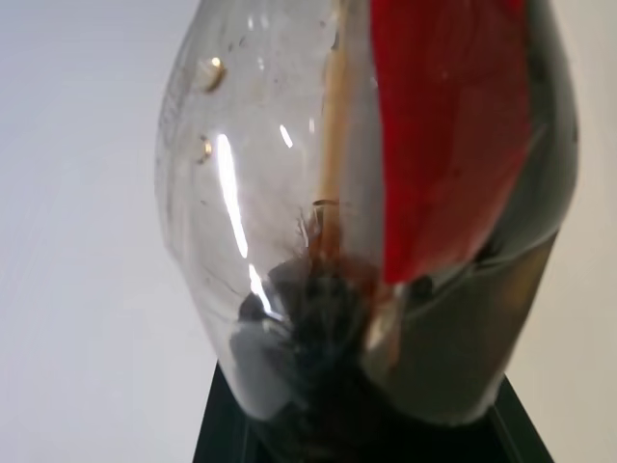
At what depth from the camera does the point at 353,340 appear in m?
0.06

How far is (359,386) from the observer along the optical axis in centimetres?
6.0

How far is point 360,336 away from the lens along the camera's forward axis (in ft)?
0.20

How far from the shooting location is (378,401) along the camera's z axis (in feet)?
0.20

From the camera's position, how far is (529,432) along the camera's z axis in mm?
64

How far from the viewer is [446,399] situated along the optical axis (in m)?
0.06

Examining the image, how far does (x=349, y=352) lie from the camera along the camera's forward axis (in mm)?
58

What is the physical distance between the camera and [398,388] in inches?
2.49
